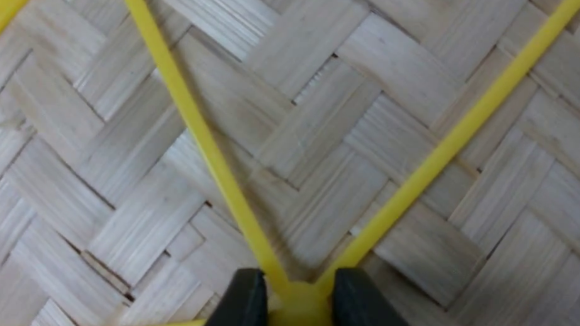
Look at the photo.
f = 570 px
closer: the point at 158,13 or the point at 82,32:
The point at 158,13
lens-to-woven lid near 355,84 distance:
0.12 m
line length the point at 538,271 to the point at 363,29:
0.06 m
